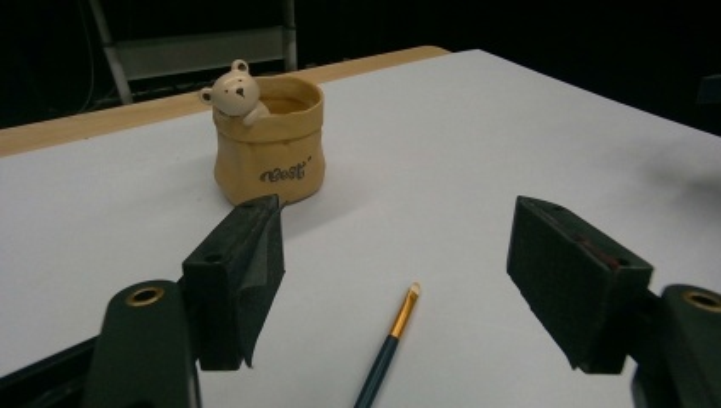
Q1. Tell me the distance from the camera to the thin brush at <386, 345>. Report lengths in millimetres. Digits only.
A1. 199

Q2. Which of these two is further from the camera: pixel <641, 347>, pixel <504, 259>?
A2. pixel <504, 259>

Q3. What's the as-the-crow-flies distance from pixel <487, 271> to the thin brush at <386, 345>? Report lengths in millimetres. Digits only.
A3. 96

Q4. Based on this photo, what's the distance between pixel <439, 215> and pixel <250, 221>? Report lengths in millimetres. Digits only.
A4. 227

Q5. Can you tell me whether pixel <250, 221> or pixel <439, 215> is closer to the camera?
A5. pixel <250, 221>

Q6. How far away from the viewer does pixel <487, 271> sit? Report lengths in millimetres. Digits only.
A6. 253

